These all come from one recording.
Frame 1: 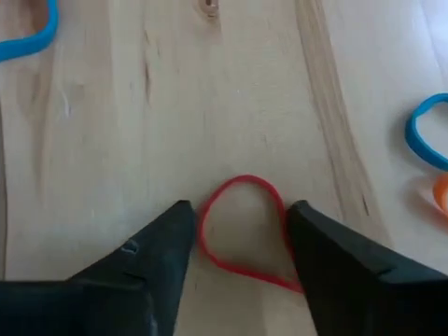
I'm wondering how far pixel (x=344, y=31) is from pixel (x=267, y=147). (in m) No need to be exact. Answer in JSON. {"value_m": 0.05}
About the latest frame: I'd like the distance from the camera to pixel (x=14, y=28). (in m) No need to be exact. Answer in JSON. {"value_m": 0.10}
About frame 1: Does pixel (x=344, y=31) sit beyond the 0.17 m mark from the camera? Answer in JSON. {"value": false}
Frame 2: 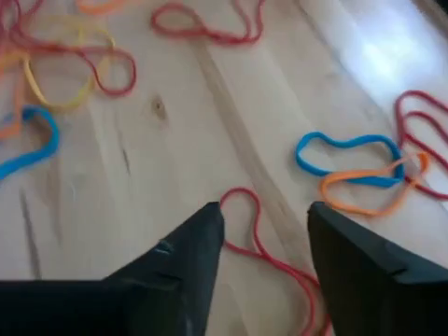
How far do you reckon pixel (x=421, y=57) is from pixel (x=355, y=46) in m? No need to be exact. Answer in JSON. {"value_m": 0.06}
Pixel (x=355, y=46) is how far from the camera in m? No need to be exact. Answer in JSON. {"value_m": 0.24}
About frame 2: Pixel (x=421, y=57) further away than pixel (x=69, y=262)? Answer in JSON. {"value": true}
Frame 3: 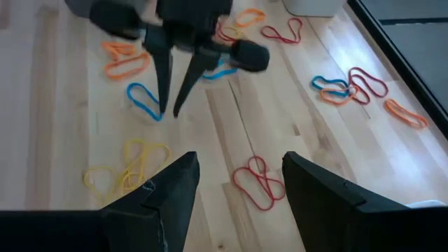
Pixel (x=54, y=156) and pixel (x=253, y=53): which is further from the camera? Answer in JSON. {"value": "pixel (x=54, y=156)"}
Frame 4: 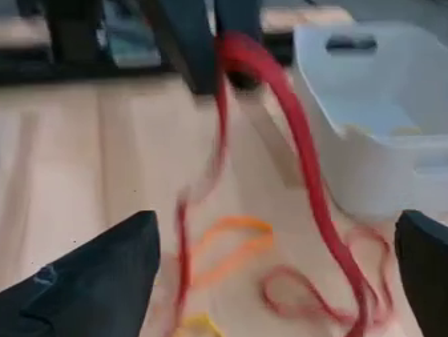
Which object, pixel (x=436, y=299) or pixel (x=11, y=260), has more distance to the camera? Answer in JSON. {"value": "pixel (x=11, y=260)"}
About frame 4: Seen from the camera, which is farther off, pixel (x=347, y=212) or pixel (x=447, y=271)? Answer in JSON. {"value": "pixel (x=347, y=212)"}
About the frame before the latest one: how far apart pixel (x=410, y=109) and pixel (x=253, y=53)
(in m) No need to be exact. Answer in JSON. {"value_m": 0.37}
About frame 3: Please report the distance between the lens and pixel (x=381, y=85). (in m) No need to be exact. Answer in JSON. {"value_m": 0.44}
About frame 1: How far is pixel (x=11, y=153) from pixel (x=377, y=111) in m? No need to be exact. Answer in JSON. {"value_m": 0.11}
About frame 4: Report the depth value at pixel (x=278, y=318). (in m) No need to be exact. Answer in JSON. {"value_m": 0.26}
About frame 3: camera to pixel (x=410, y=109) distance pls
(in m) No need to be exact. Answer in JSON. {"value_m": 0.42}
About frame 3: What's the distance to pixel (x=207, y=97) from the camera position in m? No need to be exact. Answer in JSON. {"value_m": 0.37}
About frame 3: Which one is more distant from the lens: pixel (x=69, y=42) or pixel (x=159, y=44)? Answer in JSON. {"value": "pixel (x=69, y=42)"}
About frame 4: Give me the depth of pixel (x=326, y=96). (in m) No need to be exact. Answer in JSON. {"value_m": 0.46}
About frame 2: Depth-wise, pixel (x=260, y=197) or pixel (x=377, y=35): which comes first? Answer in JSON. {"value": "pixel (x=260, y=197)"}
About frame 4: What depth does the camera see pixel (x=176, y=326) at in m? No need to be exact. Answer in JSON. {"value_m": 0.26}
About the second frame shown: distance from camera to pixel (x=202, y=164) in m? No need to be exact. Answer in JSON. {"value_m": 0.18}
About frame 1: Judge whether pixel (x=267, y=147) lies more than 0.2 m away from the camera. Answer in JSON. {"value": false}
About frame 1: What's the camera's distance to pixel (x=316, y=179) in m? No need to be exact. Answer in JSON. {"value_m": 0.10}
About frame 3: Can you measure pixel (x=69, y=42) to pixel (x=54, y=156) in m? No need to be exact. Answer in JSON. {"value_m": 0.20}
